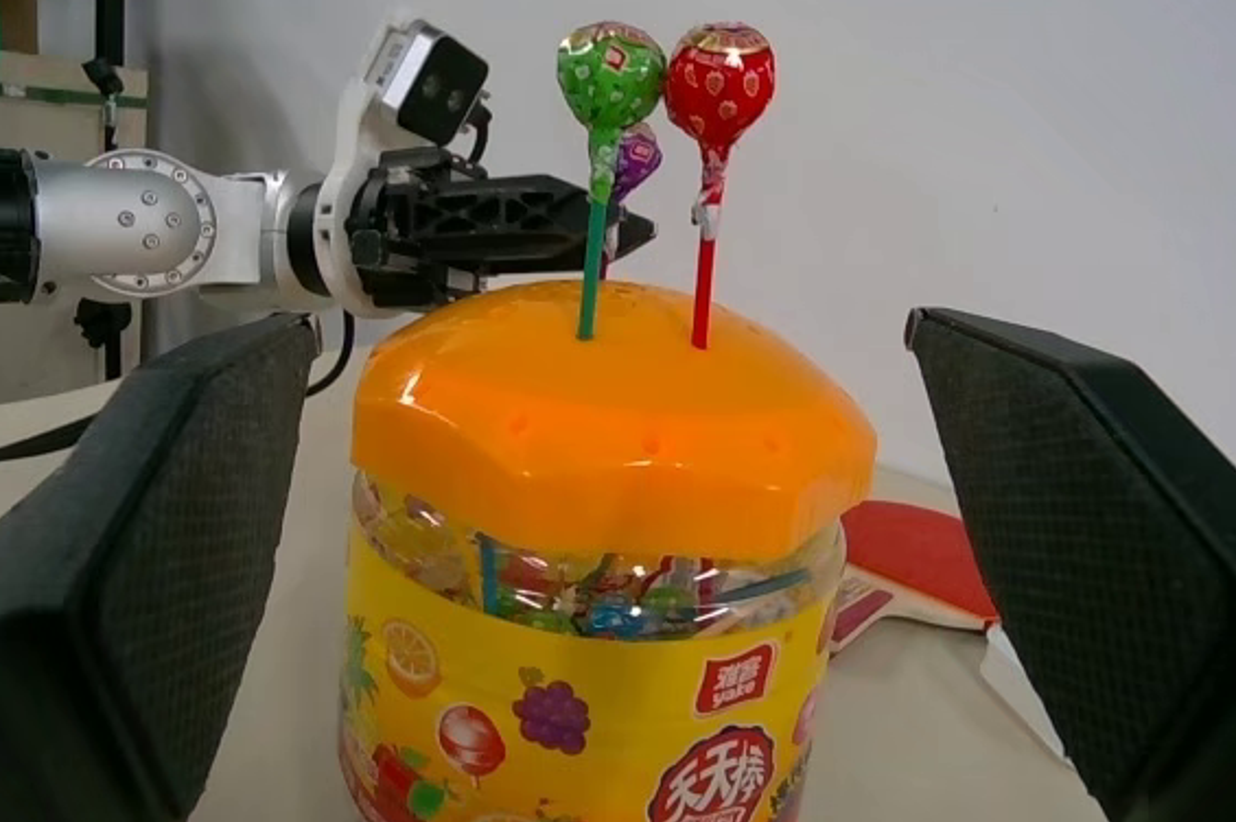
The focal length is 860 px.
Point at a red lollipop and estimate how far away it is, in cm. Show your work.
Location: (469, 737)
Opposite edges: (445, 714), (497, 767)
Span in pixels = sqrt((497 - 445)^2 + (767 - 714)^2) = 74 px
True span ≈ 1.8 cm
Depth = focal length * true span / span in pixels = 860 * 1.8 / 74 = 20.9 cm
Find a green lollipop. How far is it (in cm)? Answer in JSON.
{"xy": [611, 60], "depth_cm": 19.3}
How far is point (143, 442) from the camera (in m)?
0.065
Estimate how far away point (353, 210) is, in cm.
32.6
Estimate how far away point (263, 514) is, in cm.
8.3
